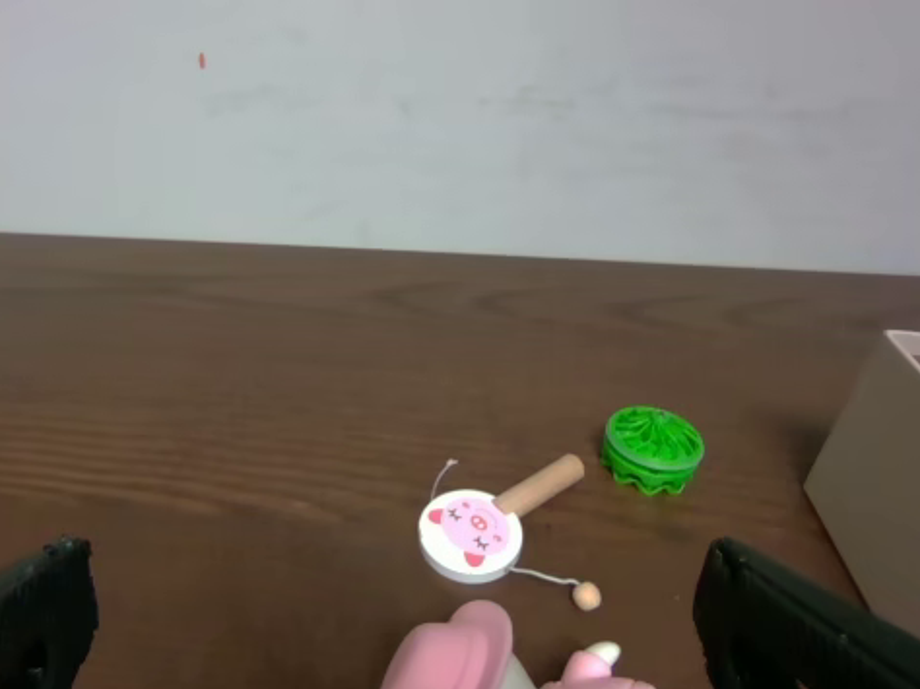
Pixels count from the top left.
- how to center the jaws on the pink toy at (453, 662)? left or right, up or down, how much
Answer in cm. Just the number. Positive means left and up.
= -2.1, -10.6
- Estimate the left/right move needed to align the gripper with the wooden handle. Answer in cm. Just the number. Use signs: + is left.
= -9.3
- How far does the hand need to go straight ahead to be even with the pink toy at (453, 662) in cm? Just the number.
= 6.6
